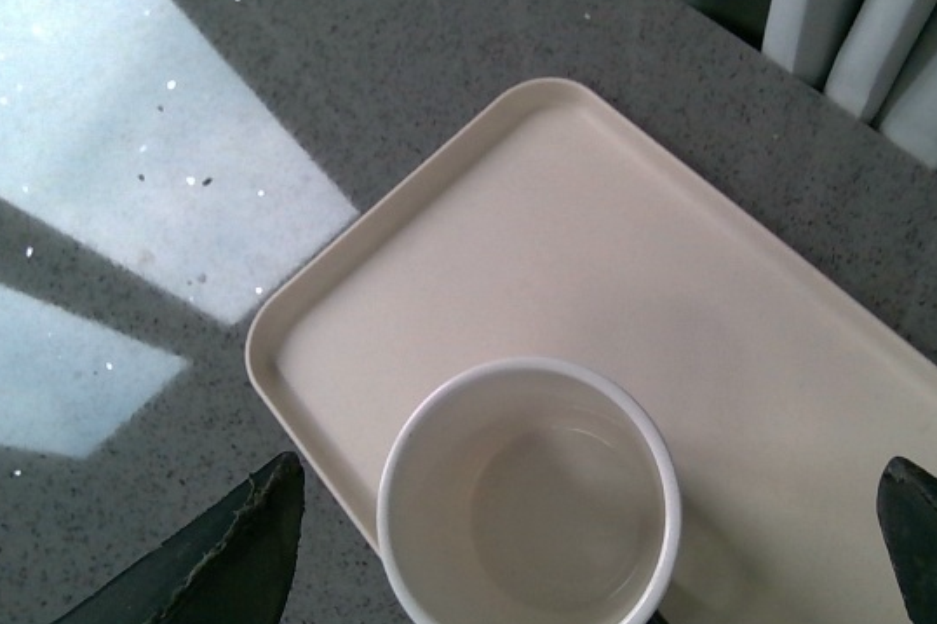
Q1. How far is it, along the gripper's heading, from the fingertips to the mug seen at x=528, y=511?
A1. around 0.141 metres

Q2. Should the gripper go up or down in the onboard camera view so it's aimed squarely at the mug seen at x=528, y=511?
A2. down

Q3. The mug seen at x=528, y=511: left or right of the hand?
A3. left

